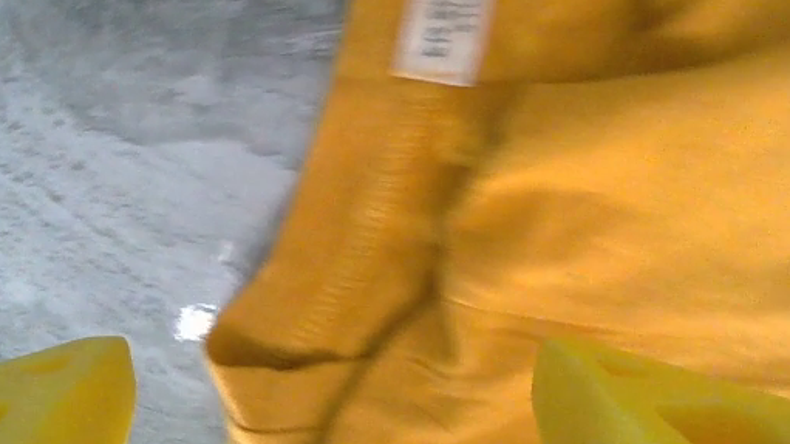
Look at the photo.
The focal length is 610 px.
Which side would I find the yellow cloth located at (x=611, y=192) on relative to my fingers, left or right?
right
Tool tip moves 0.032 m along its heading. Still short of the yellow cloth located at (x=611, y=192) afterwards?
yes
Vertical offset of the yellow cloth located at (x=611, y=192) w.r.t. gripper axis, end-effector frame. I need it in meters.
0.005 m up
